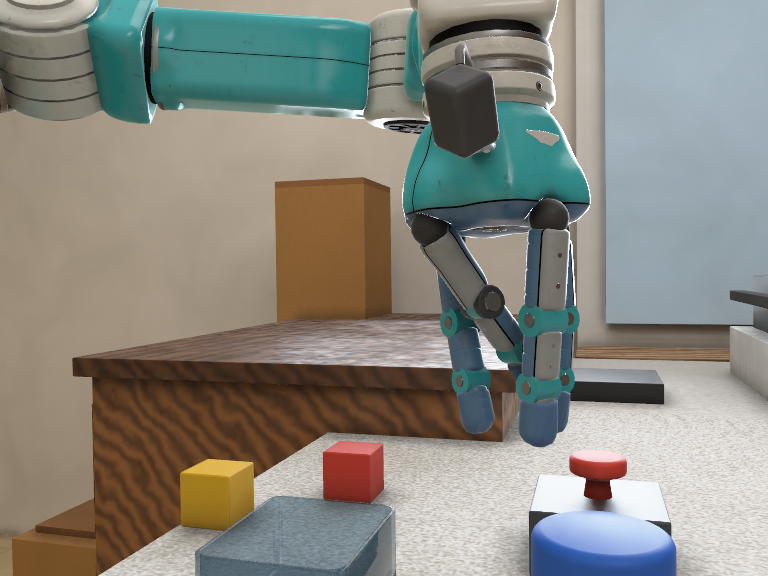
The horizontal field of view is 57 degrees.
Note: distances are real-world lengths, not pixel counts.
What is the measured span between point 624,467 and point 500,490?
8.44 inches

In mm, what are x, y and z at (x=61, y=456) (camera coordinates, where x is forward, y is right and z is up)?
(2681, -1220, -638)

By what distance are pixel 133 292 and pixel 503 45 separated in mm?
2472

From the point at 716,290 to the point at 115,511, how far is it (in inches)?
63.08

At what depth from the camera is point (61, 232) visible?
8.701ft

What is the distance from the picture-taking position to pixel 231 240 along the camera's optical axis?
2.45 metres

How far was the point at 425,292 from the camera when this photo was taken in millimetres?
2262

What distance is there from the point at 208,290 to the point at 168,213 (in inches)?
12.40

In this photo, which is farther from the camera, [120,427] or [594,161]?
[594,161]

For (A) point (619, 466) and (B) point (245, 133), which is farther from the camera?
(B) point (245, 133)

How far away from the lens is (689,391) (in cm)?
131.0

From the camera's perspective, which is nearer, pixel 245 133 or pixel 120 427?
pixel 120 427

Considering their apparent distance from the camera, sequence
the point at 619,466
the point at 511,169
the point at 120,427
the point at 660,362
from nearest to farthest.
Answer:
the point at 511,169, the point at 619,466, the point at 120,427, the point at 660,362

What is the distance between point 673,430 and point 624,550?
838 mm

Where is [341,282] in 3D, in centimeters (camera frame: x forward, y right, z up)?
(191.7, -11.5, 1.5)

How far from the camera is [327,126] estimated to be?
7.678 feet

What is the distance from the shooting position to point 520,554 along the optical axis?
1.886ft

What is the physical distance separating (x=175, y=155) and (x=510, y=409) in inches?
72.87

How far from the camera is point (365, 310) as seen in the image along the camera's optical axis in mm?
1902

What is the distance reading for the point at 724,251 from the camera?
1930mm

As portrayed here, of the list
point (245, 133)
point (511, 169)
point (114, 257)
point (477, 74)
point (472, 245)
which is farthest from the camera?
point (114, 257)

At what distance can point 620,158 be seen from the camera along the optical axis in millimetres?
1999

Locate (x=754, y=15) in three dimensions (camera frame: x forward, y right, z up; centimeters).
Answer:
(189.2, 98.9, 72.8)
